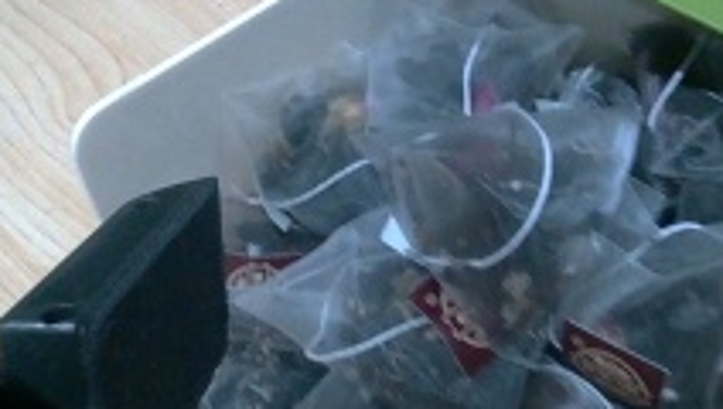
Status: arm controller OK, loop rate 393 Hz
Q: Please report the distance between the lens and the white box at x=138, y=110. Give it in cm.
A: 16.4 centimetres.
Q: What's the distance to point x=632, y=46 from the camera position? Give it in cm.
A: 18.0 centimetres.
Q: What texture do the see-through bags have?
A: Mesh
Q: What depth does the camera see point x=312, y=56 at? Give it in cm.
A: 19.1 centimetres.
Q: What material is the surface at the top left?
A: Wood
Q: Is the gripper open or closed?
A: Can't tell from this view
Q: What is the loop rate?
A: The loop rate is 393 Hz.
